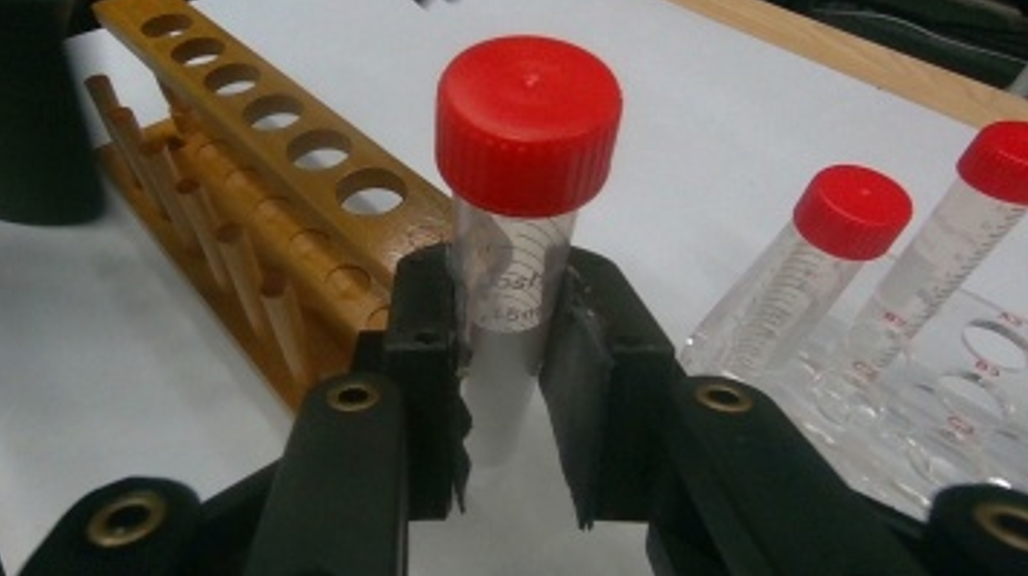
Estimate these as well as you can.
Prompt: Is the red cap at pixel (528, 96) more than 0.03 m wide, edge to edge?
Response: No.

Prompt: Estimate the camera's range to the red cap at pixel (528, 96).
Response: Approximately 5.7 cm.

